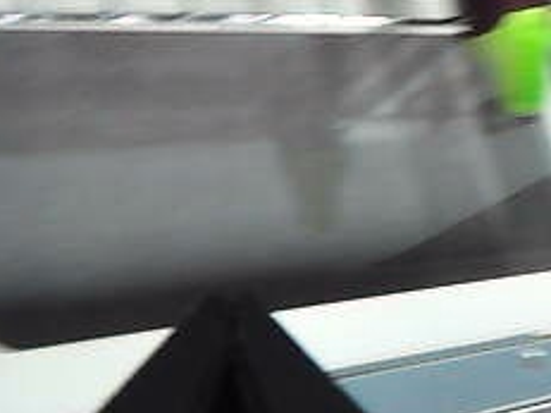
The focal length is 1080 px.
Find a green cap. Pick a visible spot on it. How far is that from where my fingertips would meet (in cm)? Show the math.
Where the fingertips would meet: pixel (237, 371), depth ≈ 12.3 cm
Green cap: pixel (514, 51), depth ≈ 31.3 cm
Forward = object depth − fingertip depth = 31.3 − 12.3 = 19.0 cm
Right of the fingertips ≈ 8.2 cm
Down from the fingertips ≈ -4.7 cm
Straight-line distance = √(forward² + right² + down²) = √(19.0² + 8.2² + (-4.7)²) = 21.2 cm
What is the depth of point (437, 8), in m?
0.39
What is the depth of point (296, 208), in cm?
37.4
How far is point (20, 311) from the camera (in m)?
0.31
